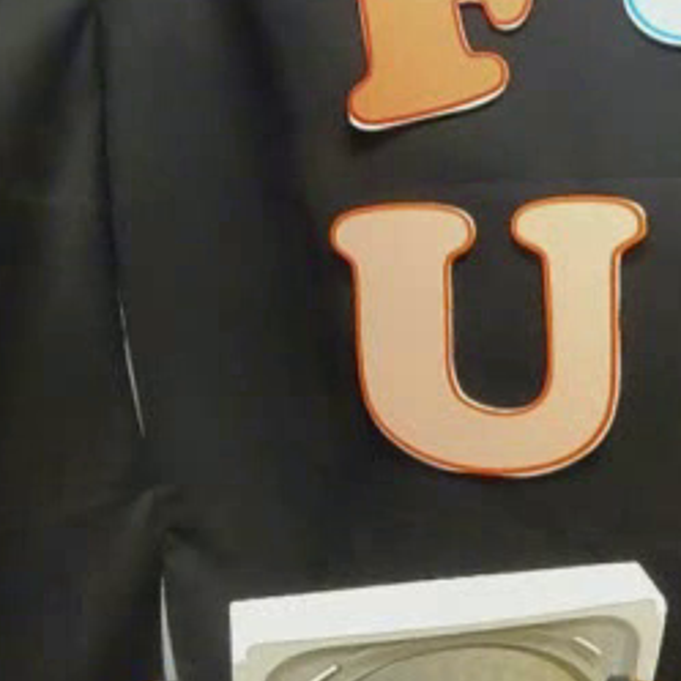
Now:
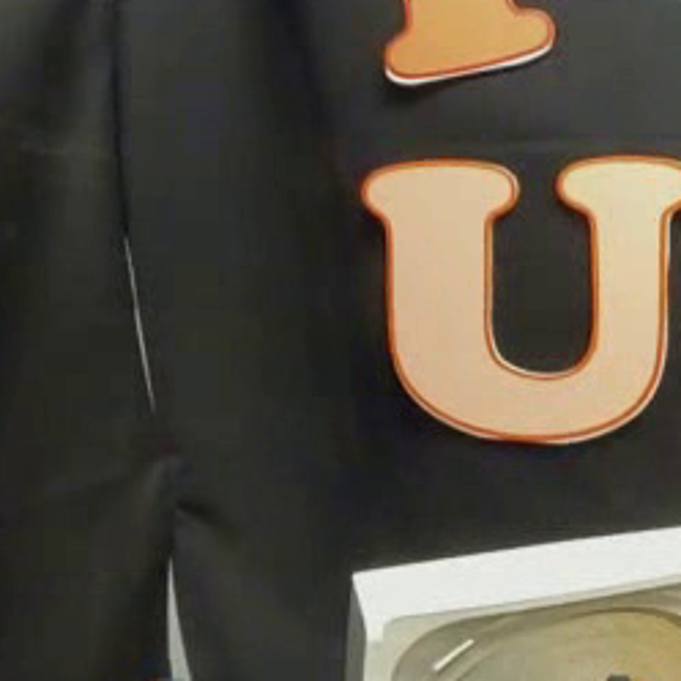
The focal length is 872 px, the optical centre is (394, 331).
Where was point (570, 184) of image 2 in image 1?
[523, 225]
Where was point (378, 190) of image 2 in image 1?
[345, 233]
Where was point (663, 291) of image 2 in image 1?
[614, 329]
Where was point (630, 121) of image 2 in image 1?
[586, 159]
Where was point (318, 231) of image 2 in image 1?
[294, 272]
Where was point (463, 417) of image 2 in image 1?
[430, 450]
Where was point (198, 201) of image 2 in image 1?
[180, 243]
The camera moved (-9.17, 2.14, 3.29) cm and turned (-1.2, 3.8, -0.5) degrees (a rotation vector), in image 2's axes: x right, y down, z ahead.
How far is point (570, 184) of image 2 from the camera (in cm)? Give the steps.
Same point in image 1: (523, 225)
Lens distortion: too large to triangulate
Depth by eye ≈ 76.8 cm
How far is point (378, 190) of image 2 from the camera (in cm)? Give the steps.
Same point in image 1: (345, 233)
Lens distortion: too large to triangulate
Depth by eye ≈ 82.7 cm
